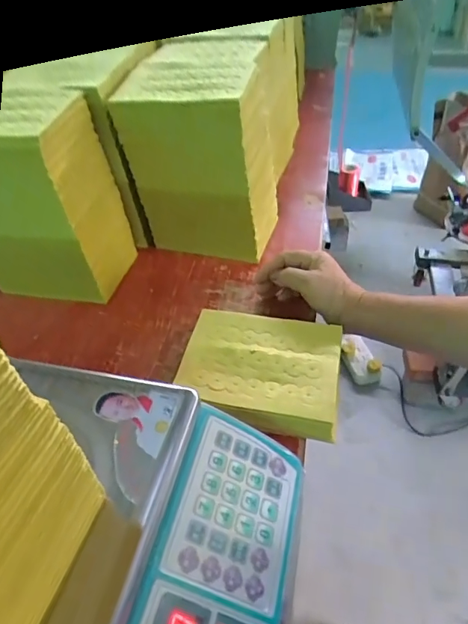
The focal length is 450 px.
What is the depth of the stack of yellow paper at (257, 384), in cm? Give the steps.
Edges: (179, 363), (338, 384)
Real size ≈ 17.0 cm
Size in pixels = √((338 - 179)² + (384 - 363)²) = 160 px
Depth = focal length × real size / size in pixels = 450 × 17.0 / 160 = 47.8 cm
